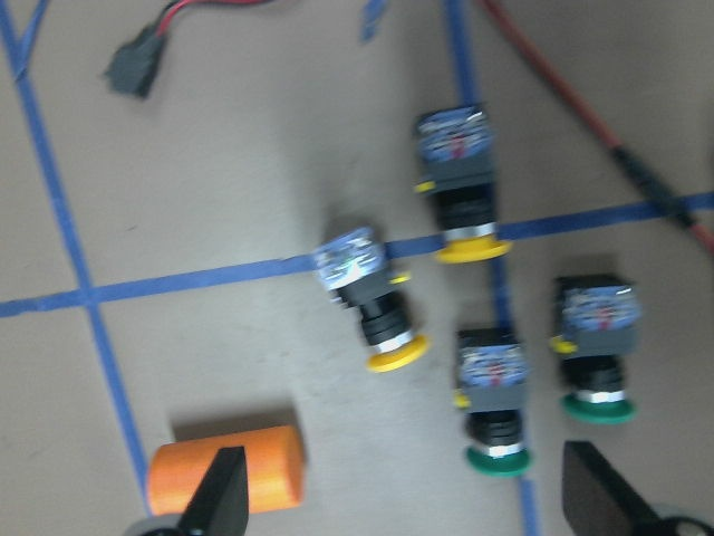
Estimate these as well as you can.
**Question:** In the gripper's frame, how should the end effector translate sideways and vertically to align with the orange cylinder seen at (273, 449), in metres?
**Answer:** left 0.062 metres, then down 0.057 metres

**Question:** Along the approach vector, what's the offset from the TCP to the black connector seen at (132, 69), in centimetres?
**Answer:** roughly 12.4 centimetres

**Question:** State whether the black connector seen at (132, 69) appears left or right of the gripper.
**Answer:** left

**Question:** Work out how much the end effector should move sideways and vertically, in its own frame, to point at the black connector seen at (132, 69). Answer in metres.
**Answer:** left 0.131 metres, then up 0.148 metres

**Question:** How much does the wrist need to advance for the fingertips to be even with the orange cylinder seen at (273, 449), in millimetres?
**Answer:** roughly 123 millimetres

